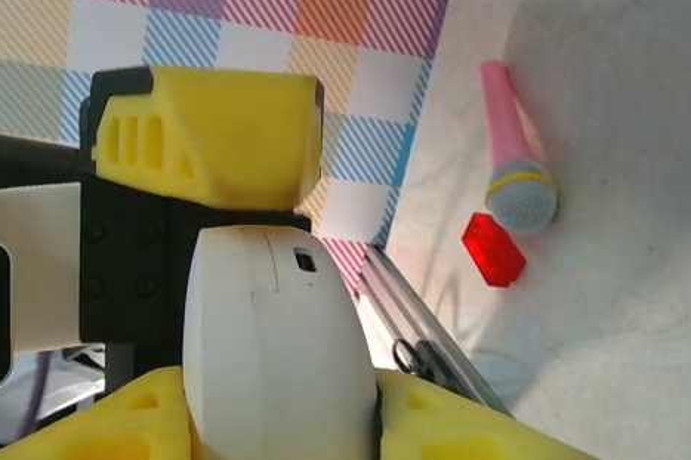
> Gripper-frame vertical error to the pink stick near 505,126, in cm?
down 9.4 cm
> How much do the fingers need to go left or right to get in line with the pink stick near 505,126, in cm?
right 18.9 cm
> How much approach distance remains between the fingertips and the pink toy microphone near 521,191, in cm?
about 31.6 cm
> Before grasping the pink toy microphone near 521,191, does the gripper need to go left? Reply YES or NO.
NO
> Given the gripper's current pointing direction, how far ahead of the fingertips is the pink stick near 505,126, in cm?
about 38.6 cm
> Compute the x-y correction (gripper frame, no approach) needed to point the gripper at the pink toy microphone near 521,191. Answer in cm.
right 18.1 cm, then down 12.0 cm
